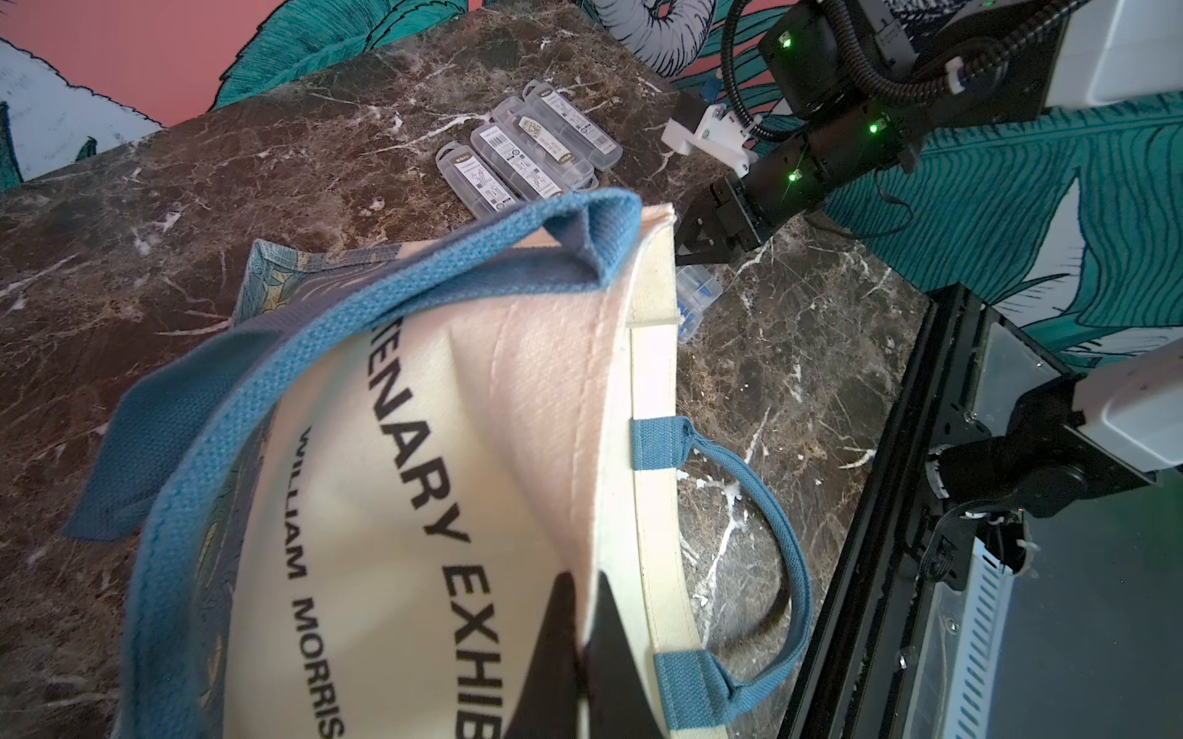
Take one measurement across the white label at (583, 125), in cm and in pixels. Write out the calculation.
Actual size: about 10.8 cm
Opposite edges: (546, 93), (612, 150)
Apparent size = sqrt((612 - 546)^2 + (150 - 93)^2) = 87 px
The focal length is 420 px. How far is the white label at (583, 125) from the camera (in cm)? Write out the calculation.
Distance = focal length * actual size / apparent size = 420 * 10.8 / 87 = 52.1 cm
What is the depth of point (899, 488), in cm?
42.1
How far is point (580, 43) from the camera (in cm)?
60.7
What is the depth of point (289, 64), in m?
0.436
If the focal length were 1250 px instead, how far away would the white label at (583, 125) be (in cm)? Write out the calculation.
Distance = focal length * actual size / apparent size = 1250 * 10.8 / 87 = 155.2 cm
